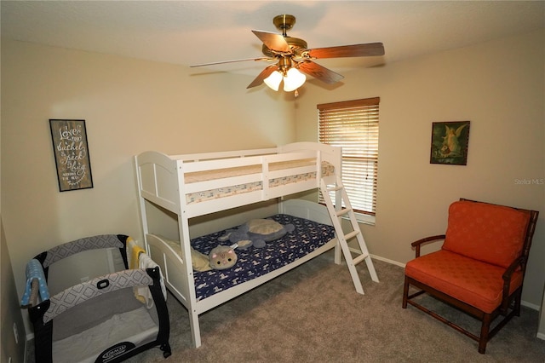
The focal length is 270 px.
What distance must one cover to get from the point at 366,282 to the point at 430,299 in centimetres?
62

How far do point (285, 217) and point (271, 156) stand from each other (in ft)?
5.07

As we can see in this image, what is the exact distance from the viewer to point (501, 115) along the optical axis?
8.14ft

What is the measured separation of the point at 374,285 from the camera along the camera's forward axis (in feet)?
9.72

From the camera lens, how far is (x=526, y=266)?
2535 mm

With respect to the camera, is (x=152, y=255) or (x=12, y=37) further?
(x=152, y=255)

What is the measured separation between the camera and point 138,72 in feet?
8.77

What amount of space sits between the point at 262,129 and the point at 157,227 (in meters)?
1.91

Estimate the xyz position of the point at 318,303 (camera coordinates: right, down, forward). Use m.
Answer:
(0.45, 1.22, 2.67)

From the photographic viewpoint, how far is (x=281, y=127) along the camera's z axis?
411 centimetres

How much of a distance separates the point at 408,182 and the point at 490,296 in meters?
1.47

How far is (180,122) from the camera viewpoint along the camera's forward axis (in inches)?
119

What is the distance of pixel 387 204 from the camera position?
3406 millimetres

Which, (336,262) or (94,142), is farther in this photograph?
(336,262)

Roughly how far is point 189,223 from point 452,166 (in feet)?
9.82

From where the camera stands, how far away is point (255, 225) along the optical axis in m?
3.25

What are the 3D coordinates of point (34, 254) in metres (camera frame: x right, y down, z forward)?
(-2.06, 0.63, 2.32)

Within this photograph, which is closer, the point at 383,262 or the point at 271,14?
the point at 271,14

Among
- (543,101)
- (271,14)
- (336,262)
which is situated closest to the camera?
(271,14)

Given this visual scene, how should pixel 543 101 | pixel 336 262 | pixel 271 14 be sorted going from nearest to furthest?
pixel 271 14, pixel 543 101, pixel 336 262

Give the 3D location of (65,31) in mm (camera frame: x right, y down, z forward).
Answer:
(-1523, -1103, 1976)

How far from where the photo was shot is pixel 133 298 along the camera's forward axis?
252 cm

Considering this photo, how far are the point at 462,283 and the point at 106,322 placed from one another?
2990 mm
